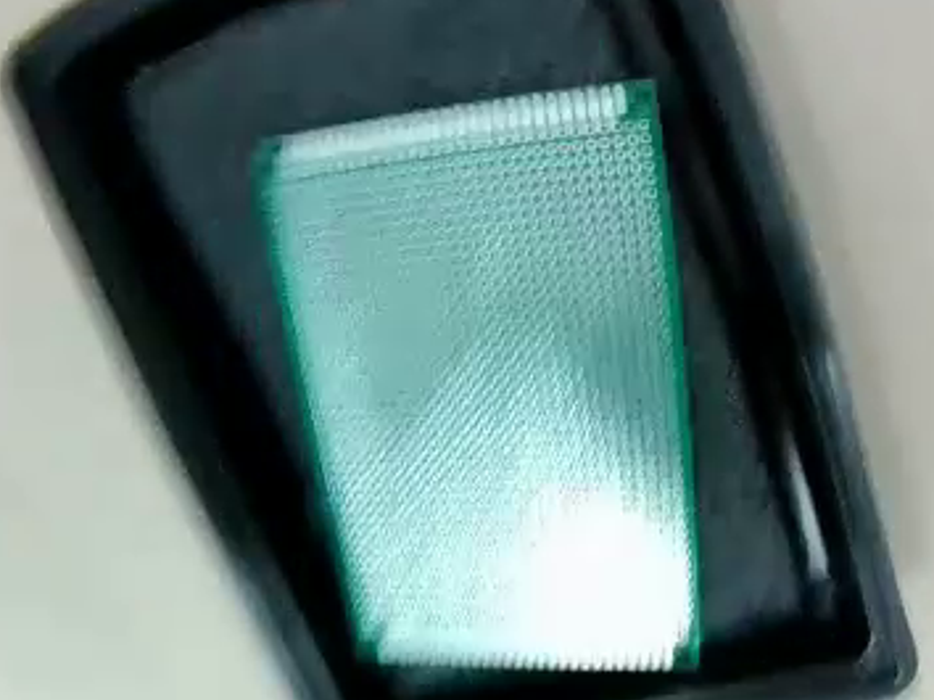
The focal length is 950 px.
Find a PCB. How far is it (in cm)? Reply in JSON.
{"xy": [497, 384], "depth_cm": 18.4}
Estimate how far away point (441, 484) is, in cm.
19.5
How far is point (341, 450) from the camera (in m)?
0.20
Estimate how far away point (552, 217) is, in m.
0.17
